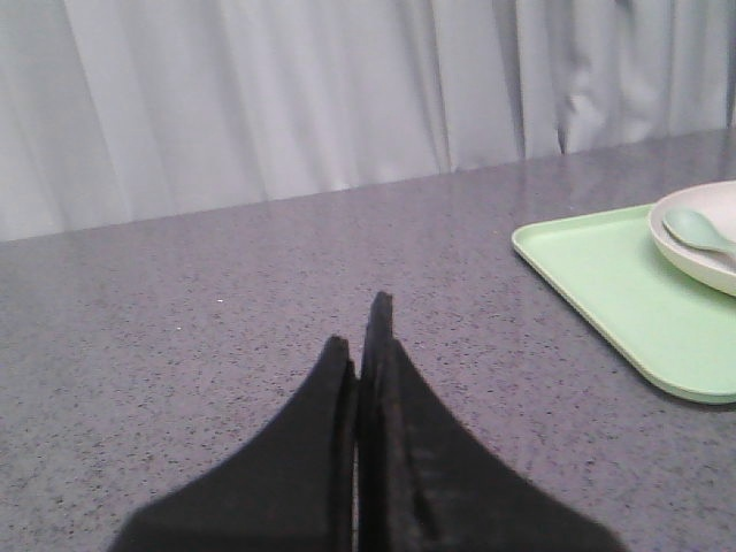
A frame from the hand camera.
Query: Tell me which of pixel (x=536, y=132) and pixel (x=183, y=344) sits nearer to the lens.
Result: Pixel (x=183, y=344).
Query: If you measured from the camera, how much farther would pixel (x=319, y=125) be than pixel (x=100, y=527)? Give it in metres.
Result: 0.448 metres.
Query: Find the real distance, not the image one, between pixel (x=536, y=132) and pixel (x=183, y=344). Give it in metres.
Result: 0.562 metres.
Query: Of pixel (x=585, y=408) and pixel (x=319, y=110), which one is farther from the camera?
Result: Pixel (x=319, y=110).
